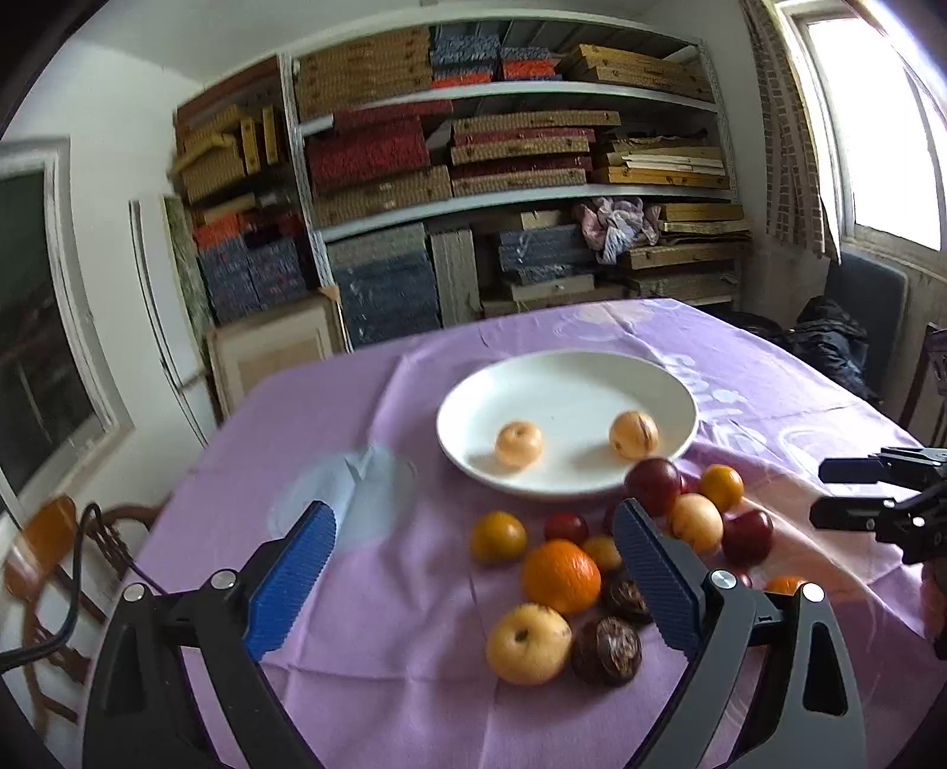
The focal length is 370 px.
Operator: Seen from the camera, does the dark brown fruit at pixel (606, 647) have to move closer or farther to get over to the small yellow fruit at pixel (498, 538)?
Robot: Farther.
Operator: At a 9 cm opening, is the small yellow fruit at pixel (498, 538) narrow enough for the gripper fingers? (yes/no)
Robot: Yes.
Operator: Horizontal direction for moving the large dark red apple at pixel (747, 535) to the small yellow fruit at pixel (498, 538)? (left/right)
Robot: Left.
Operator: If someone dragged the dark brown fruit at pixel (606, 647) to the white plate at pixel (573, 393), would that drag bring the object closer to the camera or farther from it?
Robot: Farther.
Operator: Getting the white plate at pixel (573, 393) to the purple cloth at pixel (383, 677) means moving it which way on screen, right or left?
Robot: Left.
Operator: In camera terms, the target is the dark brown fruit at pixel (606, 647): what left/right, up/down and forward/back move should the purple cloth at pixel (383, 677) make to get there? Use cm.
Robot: Right: 12.1 cm, up: 4.5 cm and back: 2.7 cm.
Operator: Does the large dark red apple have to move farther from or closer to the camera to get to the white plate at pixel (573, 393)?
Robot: Farther.
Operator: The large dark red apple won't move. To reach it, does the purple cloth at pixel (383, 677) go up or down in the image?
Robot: Up.
